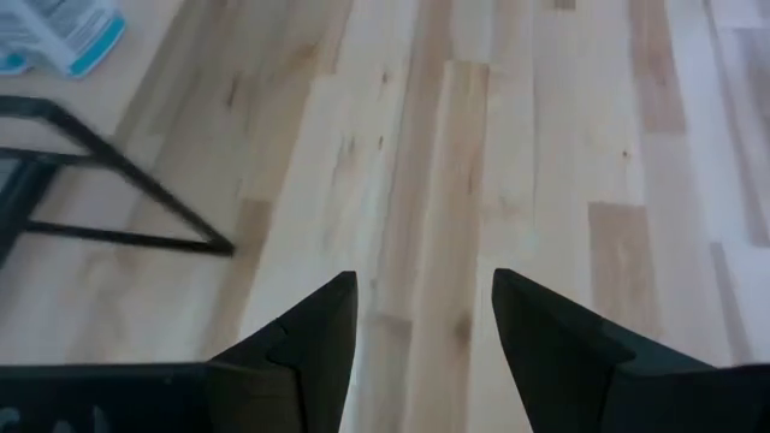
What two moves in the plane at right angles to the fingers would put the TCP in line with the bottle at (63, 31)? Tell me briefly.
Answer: That's 176 millimetres left and 79 millimetres up.
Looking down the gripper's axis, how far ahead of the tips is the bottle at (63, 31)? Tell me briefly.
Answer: Approximately 120 millimetres.
